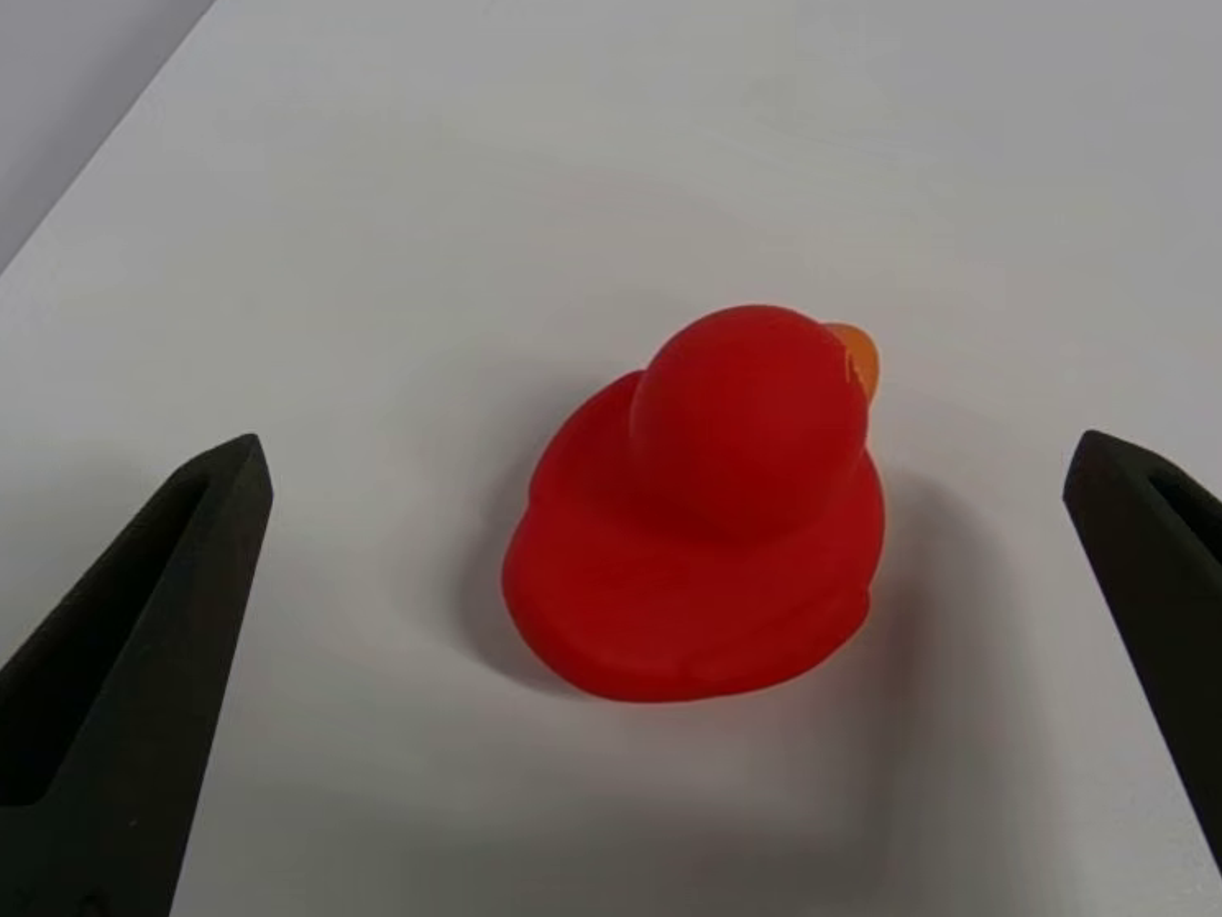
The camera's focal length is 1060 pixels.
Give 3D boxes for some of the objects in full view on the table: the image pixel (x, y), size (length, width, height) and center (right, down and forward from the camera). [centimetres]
1. red rubber duck: [707, 523], [4.5, 3.9, 4.1], [1.0, 0.9, 13.0] cm

